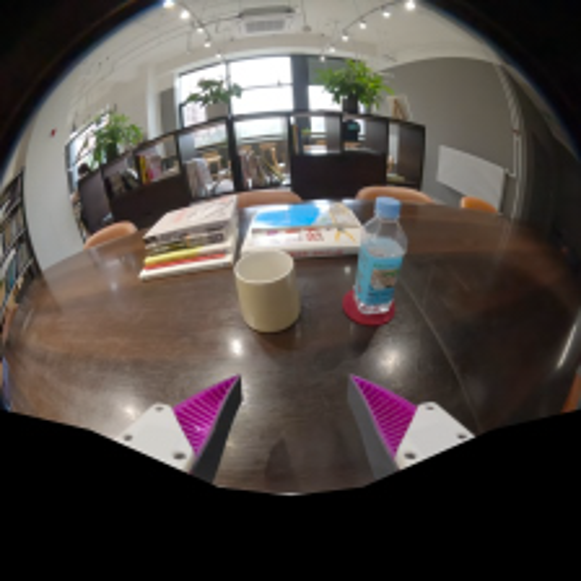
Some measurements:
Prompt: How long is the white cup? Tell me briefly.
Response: Maybe 4.5 inches.

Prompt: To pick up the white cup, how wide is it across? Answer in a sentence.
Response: I'd put it at 3.0 inches.

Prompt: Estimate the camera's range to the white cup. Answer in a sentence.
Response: The camera is 11.0 inches from the white cup.

